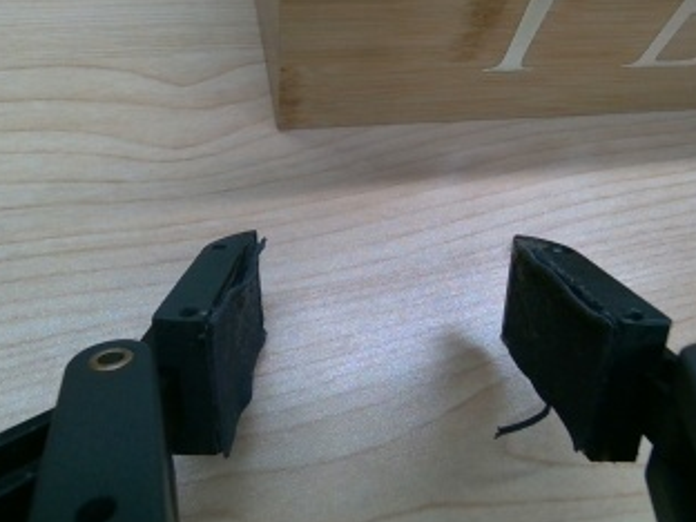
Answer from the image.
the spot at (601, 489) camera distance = 100 mm
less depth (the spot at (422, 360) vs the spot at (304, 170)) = the spot at (422, 360)
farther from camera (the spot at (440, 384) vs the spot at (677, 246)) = the spot at (677, 246)
